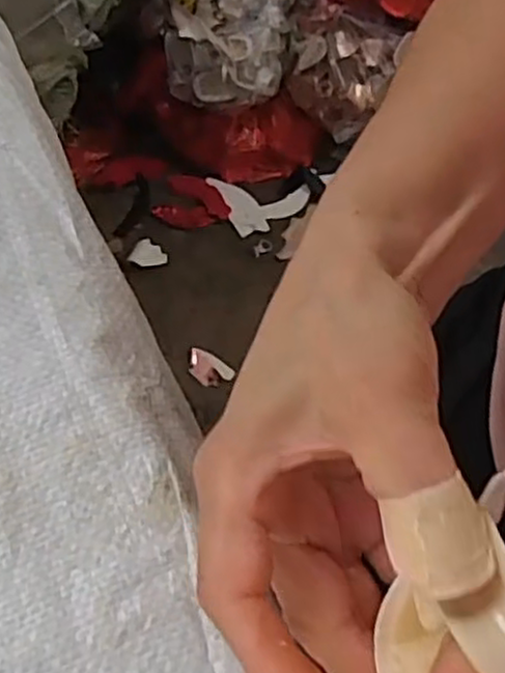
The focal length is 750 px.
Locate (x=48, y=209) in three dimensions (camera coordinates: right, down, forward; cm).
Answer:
(-8.4, -5.2, 30.2)

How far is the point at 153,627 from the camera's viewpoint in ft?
0.78

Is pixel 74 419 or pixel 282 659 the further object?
pixel 74 419

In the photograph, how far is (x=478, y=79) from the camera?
255 millimetres

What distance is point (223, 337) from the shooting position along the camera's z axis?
1.07 m

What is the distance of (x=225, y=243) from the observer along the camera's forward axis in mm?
1127

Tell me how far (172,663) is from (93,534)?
47 mm

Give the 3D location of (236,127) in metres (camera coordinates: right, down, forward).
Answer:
(-0.024, -0.307, 1.095)

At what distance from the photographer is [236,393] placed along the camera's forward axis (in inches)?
8.31

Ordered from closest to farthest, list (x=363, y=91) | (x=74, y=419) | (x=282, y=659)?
(x=282, y=659), (x=74, y=419), (x=363, y=91)

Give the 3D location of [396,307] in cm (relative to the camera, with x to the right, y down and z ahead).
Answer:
(3.8, -0.8, 20.2)

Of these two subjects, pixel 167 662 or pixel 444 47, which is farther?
pixel 444 47

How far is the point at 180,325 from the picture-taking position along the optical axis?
106.7 centimetres

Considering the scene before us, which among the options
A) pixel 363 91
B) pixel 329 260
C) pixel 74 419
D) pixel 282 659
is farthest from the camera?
pixel 363 91

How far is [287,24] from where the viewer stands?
3.381 feet

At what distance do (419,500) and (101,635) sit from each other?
0.395 ft

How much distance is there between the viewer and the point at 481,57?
0.838ft

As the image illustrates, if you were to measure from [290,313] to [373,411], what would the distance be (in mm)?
42

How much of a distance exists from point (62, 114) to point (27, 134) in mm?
682

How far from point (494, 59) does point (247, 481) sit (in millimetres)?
166

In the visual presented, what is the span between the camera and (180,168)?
1160 mm

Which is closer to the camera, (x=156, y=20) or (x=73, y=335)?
(x=73, y=335)

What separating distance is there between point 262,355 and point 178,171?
3.265 feet
